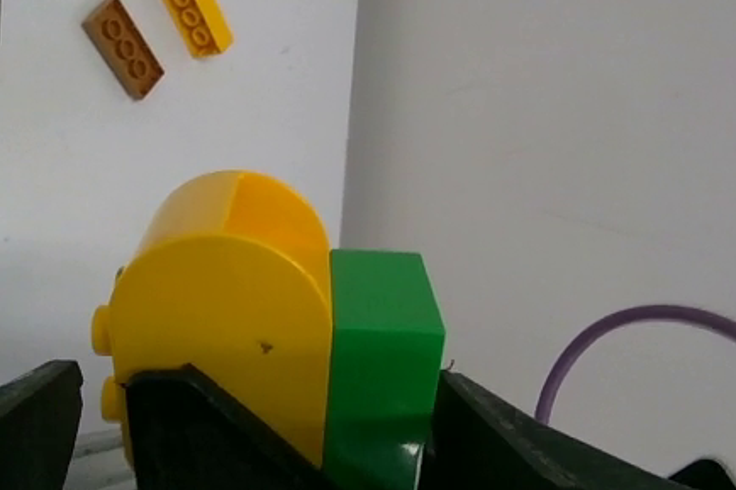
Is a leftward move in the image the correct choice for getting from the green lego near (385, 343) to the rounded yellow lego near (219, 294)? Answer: Yes.
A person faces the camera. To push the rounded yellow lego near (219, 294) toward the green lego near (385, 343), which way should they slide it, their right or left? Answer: Left.
